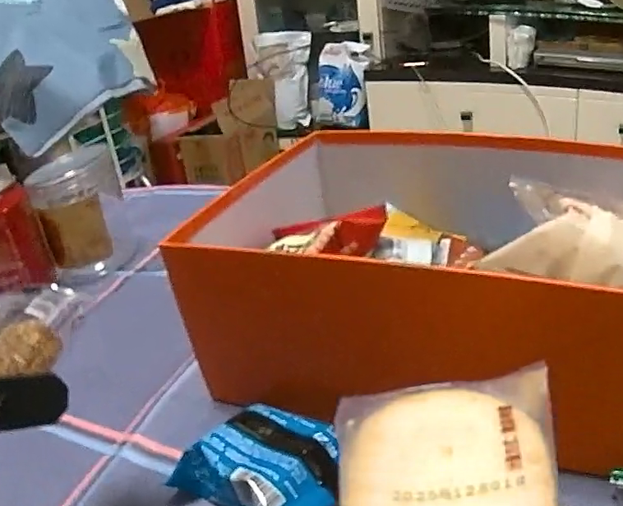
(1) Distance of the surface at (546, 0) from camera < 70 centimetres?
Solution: no
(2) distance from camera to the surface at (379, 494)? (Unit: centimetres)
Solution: approx. 13.4 centimetres
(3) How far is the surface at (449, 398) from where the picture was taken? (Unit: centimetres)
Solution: approx. 15.8 centimetres
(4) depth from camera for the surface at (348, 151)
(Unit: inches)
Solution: approx. 16.5 inches
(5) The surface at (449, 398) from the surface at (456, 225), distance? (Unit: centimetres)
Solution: approx. 25.6 centimetres
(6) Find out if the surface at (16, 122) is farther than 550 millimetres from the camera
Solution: yes
